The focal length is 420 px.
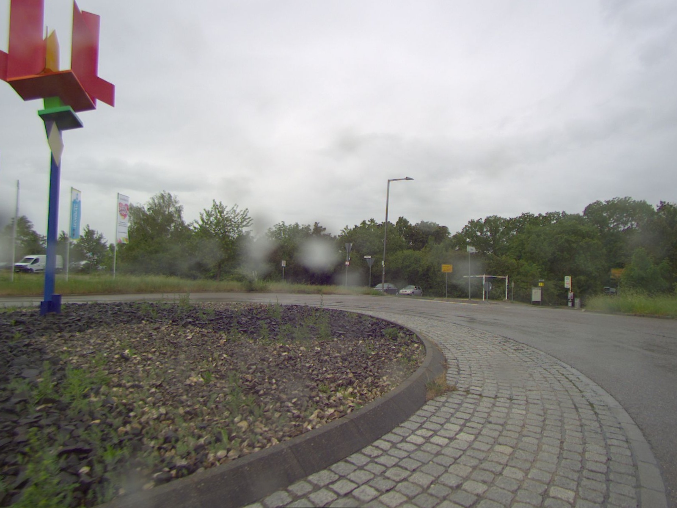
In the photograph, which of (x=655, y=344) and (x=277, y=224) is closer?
(x=655, y=344)

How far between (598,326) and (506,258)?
47.4 metres

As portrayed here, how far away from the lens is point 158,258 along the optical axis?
48.4 metres

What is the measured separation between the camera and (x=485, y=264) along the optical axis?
180 ft

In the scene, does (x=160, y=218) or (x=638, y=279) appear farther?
(x=160, y=218)

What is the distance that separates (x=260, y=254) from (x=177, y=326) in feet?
175

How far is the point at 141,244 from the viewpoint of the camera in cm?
5016

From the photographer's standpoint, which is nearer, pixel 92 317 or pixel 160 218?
pixel 92 317

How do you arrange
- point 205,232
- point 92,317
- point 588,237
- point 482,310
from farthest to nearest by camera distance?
point 588,237 → point 205,232 → point 482,310 → point 92,317

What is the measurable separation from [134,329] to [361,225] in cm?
7110

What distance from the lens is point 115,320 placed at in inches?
292

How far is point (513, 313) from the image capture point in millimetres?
13349

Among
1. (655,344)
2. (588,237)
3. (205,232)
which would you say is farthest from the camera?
(588,237)

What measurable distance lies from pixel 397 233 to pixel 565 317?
61597 millimetres

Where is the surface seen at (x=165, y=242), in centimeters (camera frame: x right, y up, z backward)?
(-2129, 131, -5041)

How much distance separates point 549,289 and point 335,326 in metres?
51.9

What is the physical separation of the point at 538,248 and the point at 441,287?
72.9 ft

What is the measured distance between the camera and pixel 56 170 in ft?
27.4

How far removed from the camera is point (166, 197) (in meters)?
60.3

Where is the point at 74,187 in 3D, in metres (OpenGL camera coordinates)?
(-21.74, 5.26, -33.46)

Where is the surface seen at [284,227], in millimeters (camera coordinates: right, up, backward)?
(-9741, 4527, -74283)

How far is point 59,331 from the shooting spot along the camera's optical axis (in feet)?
21.2

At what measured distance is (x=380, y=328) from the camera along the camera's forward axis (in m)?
8.22
